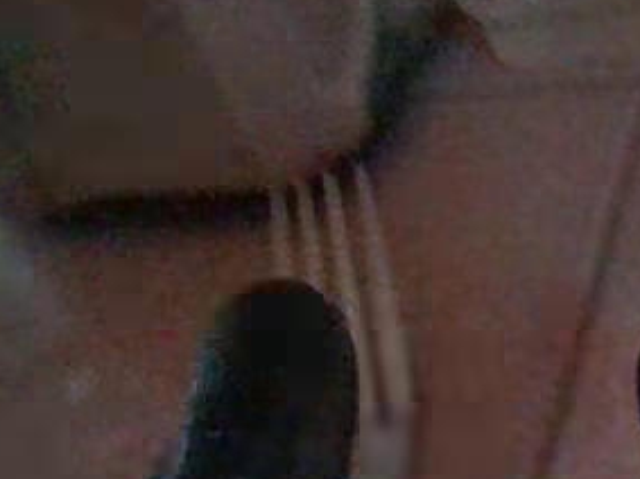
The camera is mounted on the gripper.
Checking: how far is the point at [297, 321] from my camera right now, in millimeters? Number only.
92
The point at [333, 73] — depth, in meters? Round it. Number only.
0.19
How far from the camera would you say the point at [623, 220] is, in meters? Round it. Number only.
0.17
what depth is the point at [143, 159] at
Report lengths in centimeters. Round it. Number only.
21
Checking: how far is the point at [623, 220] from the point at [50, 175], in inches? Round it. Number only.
5
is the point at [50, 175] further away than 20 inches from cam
Nope
